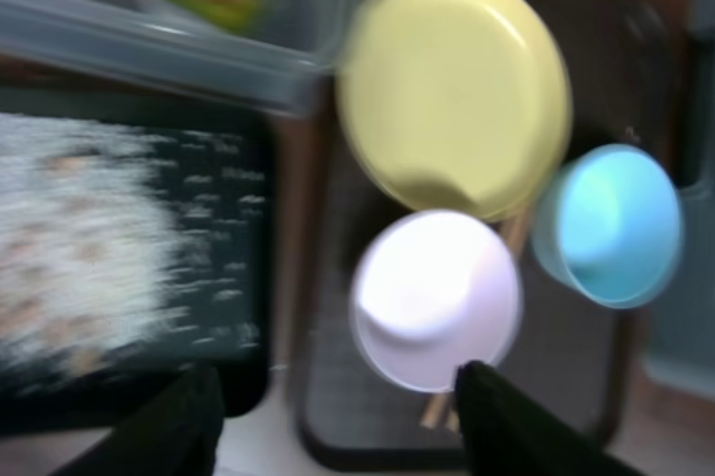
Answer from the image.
Moving straight along its axis, the tool tip reaches the level of the light blue bowl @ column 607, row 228 after 27.5cm.
The side offset from the fingertips to the light blue bowl works out to 23.7cm right.
